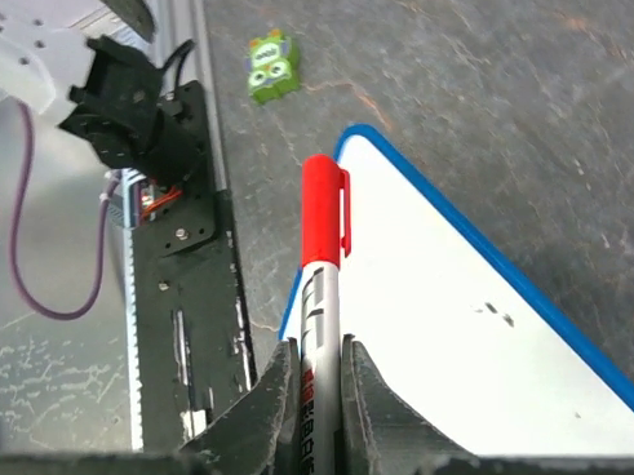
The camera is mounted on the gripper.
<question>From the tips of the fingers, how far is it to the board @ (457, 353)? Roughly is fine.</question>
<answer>approximately 6 in</answer>
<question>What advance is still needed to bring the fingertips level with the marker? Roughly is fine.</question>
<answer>approximately 1 in</answer>
